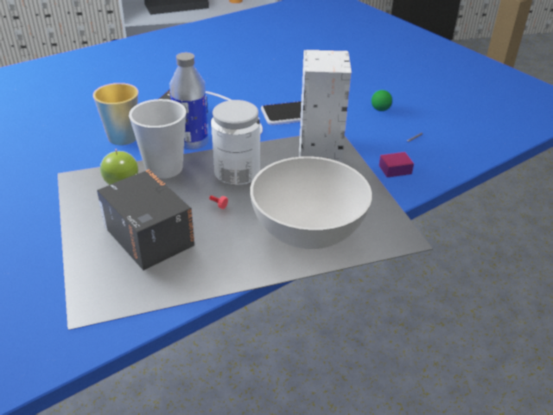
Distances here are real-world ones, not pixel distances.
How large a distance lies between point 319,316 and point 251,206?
1.076 metres

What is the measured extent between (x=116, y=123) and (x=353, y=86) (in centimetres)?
51.7

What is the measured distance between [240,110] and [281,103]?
272 mm

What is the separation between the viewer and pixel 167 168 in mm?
990

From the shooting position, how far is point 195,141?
1.069m

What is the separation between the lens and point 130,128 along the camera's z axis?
1067mm

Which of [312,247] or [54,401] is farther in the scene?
[312,247]

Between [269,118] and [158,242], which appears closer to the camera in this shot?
[158,242]

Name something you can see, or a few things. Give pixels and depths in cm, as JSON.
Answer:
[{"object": "cup", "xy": [160, 139], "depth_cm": 94.5}]

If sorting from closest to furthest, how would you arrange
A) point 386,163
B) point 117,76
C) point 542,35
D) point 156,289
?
point 156,289 < point 386,163 < point 117,76 < point 542,35

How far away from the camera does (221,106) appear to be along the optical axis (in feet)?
3.122

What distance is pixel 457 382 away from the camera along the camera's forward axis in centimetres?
175.8

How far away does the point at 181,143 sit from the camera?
98.4 cm

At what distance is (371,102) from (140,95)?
18.59 inches

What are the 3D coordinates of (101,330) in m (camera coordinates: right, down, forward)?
(-0.219, 0.154, 0.750)

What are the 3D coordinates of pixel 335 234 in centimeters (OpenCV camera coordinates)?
(8.0, 3.7, 80.8)

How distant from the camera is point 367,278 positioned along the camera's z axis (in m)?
2.087

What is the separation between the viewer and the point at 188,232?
85.0cm
